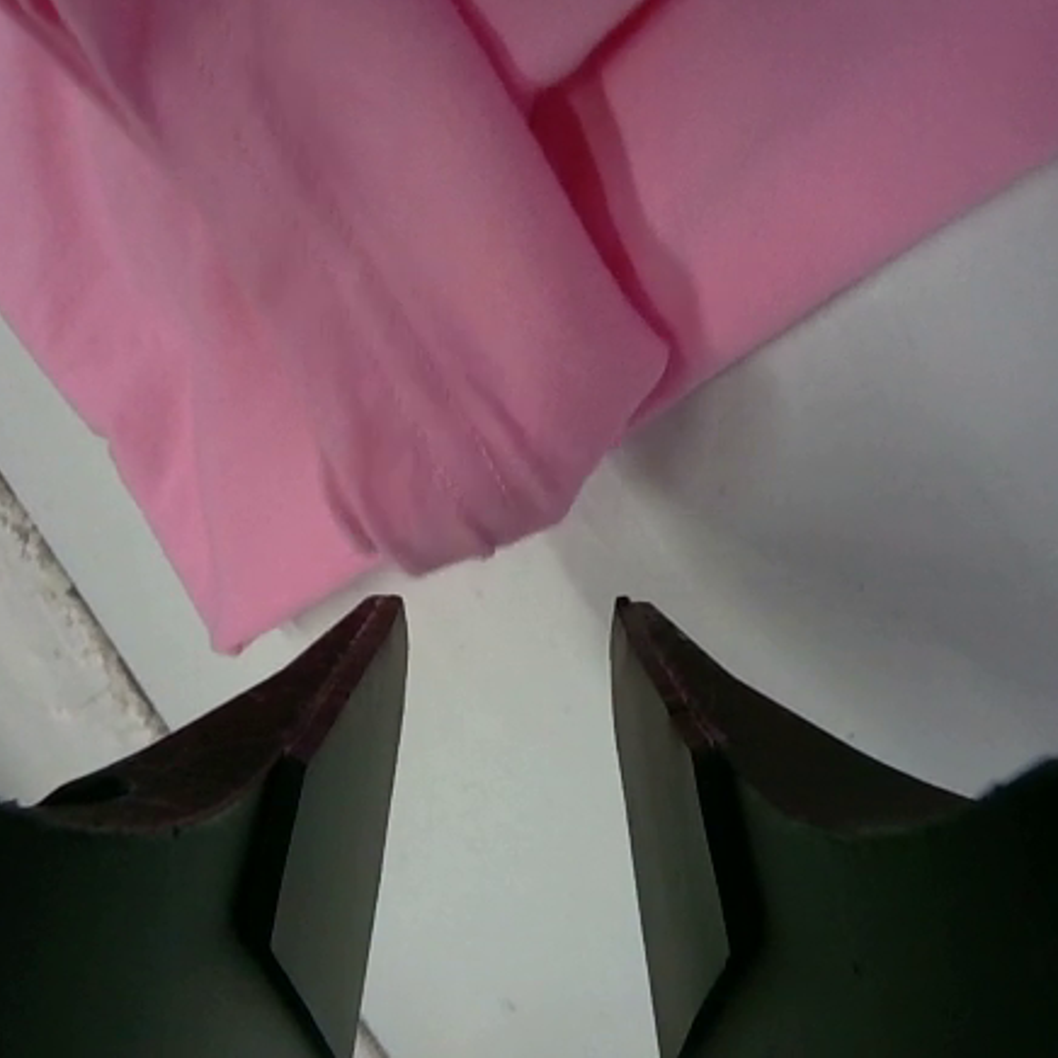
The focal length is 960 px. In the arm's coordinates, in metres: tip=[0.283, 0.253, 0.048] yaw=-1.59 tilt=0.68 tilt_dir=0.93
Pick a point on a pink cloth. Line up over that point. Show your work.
Pink cloth: pixel (362, 197)
Spot straight below the gripper: (624, 493)
Offset right in the picture ≈ -0.032 m
Offset up in the picture ≈ 0.057 m
Picture right, in the arm's axes = (cos(yaw), sin(yaw)) = (cos(-1.59), sin(-1.59)) = (-0.019, -1.000)
Picture up, in the arm's axes = (-sin(yaw), cos(yaw)) = (1.000, -0.019)
Move = offset right * picture right + offset up * picture up = -0.032 * (-0.019, -1.000) + 0.057 * (1.000, -0.019) = (0.058, 0.031) m
New position = tip + move = (0.283, 0.253) + (0.058, 0.031) = (0.341, 0.284) m
Distance to move = sqrt(0.058^2 + 0.031^2) = 0.066 m
Lined up before the move (within 0.02 m)? 0.066 >= 0.02, so no
